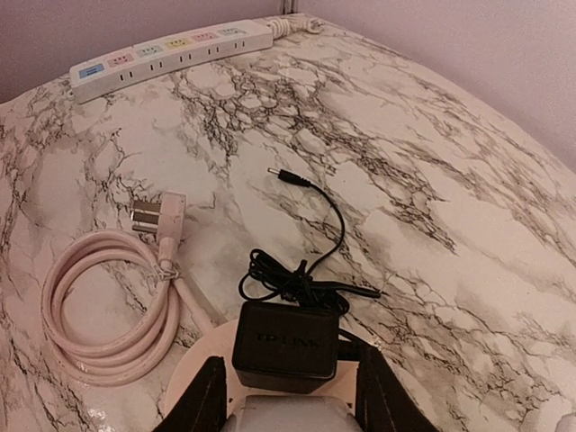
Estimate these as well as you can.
i need the depth for point (x=282, y=33)
Answer in cm. 46.7
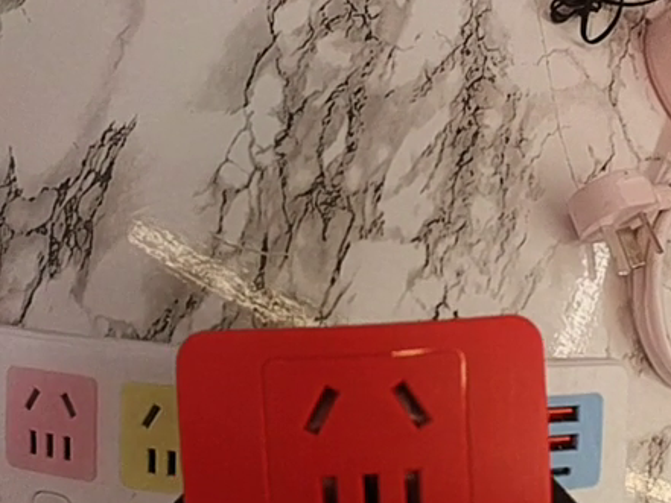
i need the depth for point (x=489, y=53)
Answer in cm. 21.4
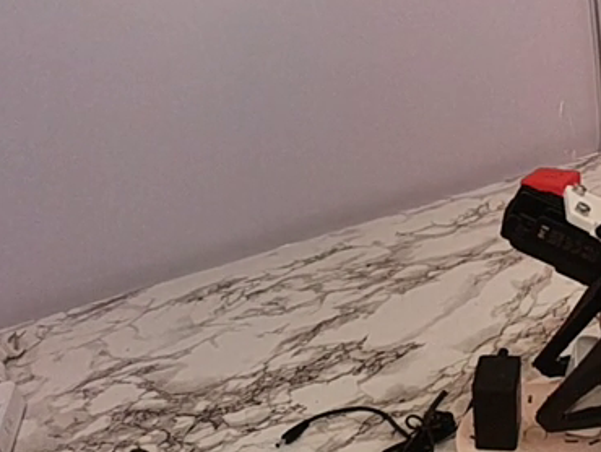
i need the depth for point (x=324, y=312)
Answer in cm. 56.4
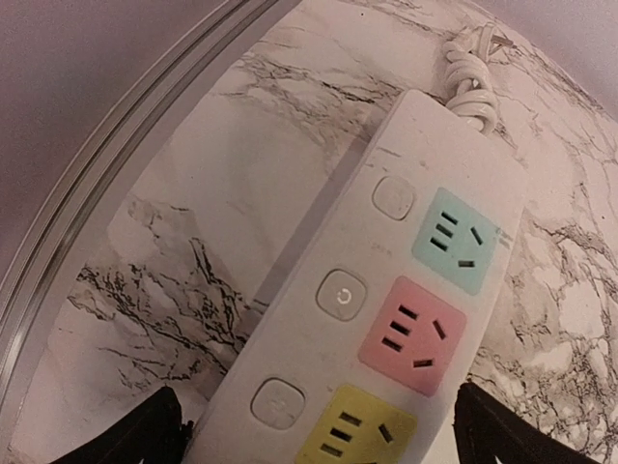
i need the depth for point (x=396, y=65)
Answer in cm. 18.2
